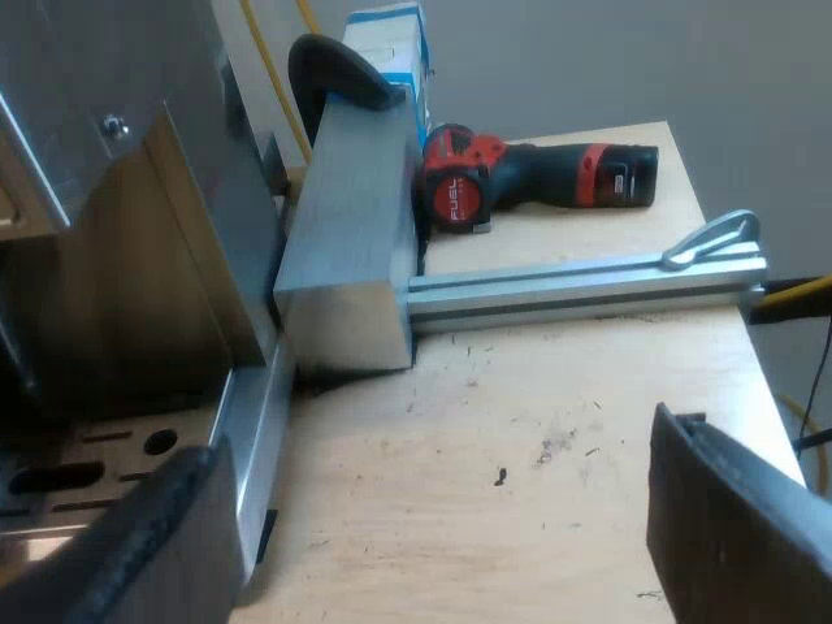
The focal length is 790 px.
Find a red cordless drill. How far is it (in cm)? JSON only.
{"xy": [533, 182], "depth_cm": 65.9}
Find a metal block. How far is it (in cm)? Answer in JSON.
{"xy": [345, 246], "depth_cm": 53.1}
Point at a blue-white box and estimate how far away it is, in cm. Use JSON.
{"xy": [390, 39], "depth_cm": 77.7}
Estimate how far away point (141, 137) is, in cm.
35.7
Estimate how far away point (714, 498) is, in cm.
9.3
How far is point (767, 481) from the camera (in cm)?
8.9
